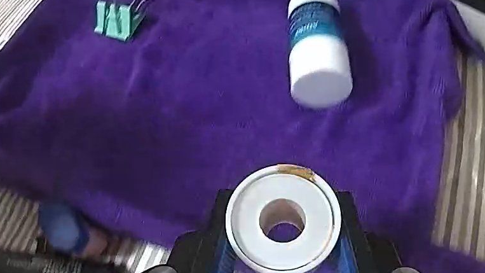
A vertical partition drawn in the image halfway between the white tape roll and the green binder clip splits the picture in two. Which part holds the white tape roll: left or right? right
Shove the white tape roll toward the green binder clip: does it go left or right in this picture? left
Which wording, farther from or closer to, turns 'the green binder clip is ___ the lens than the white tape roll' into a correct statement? farther from
